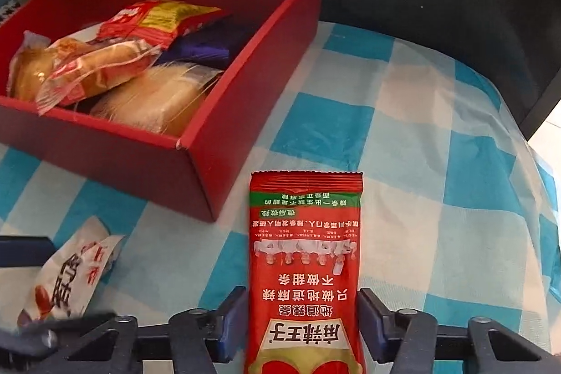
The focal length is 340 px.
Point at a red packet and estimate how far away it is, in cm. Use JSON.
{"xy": [304, 346], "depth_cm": 12.8}
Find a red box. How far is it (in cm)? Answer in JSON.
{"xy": [188, 173], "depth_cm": 13.5}
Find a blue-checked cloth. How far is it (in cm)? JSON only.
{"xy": [464, 225], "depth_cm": 18.0}
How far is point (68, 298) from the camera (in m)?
0.143
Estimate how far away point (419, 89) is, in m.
0.224
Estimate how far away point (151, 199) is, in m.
0.180
